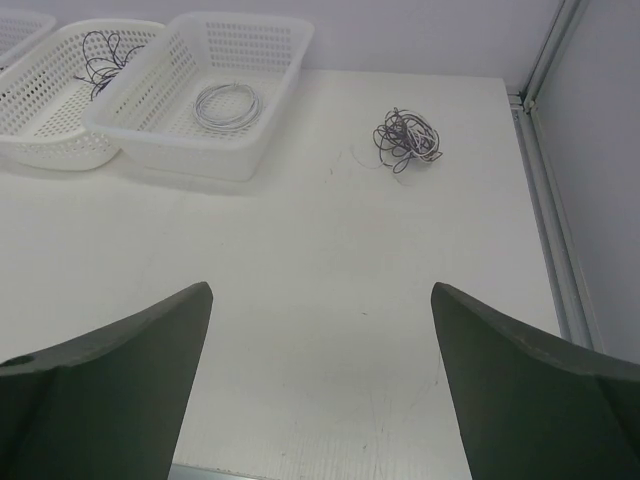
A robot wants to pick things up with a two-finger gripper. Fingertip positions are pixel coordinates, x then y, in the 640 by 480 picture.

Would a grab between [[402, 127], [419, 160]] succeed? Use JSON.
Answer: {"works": false, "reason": "too_narrow"}

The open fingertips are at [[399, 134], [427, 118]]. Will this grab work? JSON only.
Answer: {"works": false, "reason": "finger_hits_object"}

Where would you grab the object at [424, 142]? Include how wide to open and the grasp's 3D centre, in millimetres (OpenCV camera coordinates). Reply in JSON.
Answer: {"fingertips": [[390, 153], [430, 134]], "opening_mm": 85, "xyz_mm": [138, -162, 650]}

